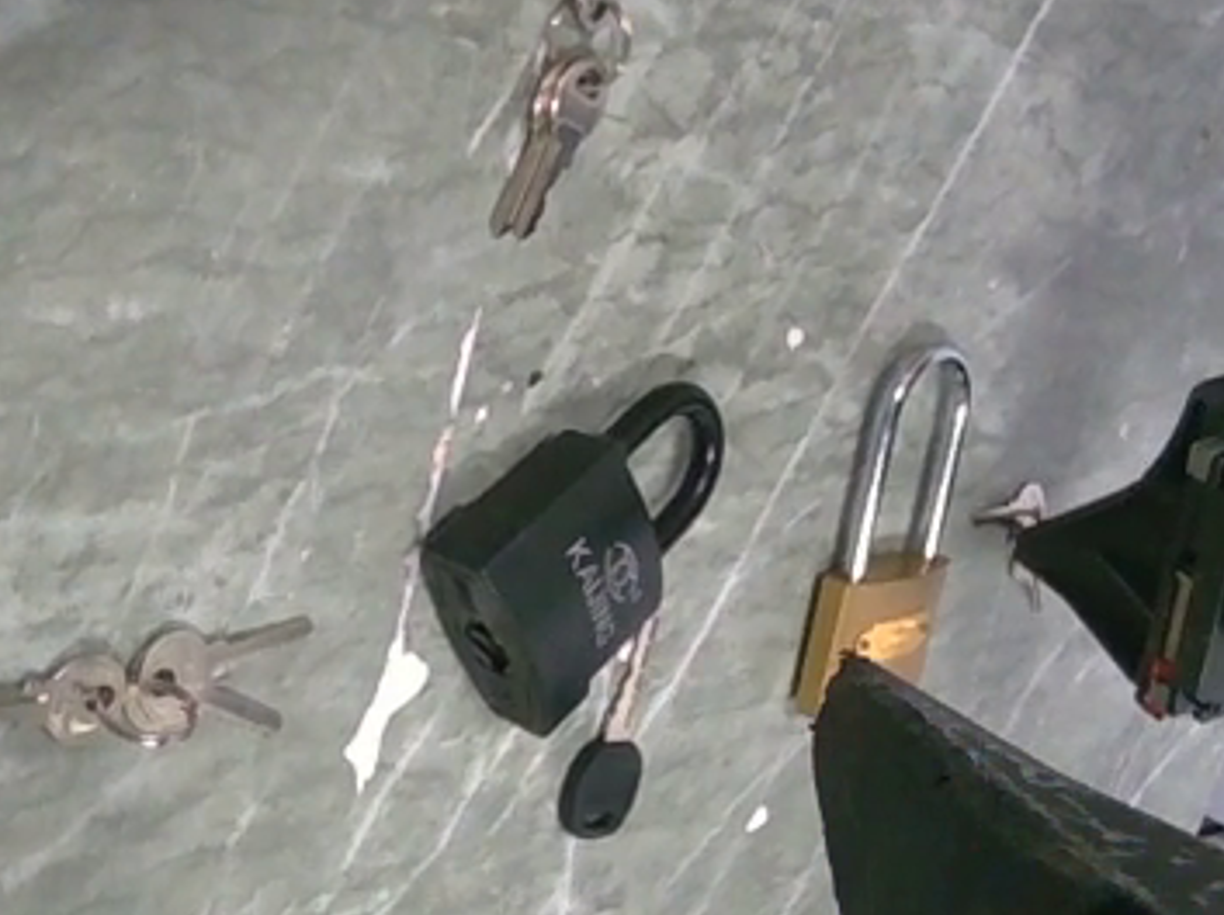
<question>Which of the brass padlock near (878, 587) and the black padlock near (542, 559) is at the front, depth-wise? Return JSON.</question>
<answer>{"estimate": "black padlock"}</answer>
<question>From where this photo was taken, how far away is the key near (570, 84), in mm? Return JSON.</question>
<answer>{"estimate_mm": 317}</answer>
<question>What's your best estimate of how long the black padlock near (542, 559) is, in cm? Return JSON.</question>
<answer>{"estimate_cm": 8.9}</answer>
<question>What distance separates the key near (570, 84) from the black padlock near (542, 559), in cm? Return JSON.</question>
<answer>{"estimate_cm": 10.1}</answer>
